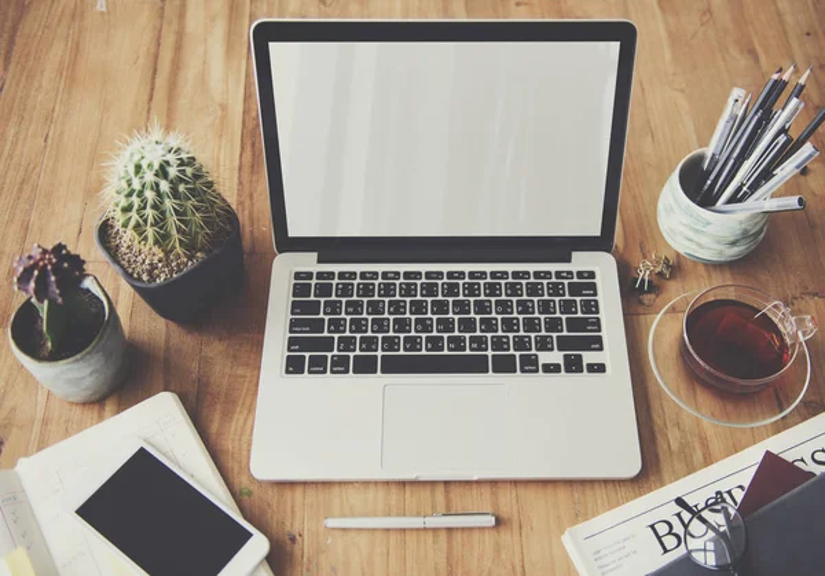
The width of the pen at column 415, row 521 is 0.01 m.
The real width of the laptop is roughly 0.28 m.
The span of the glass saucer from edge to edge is 0.13 m.
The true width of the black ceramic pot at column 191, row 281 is 0.10 m.
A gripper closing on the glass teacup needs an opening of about 0.09 m.
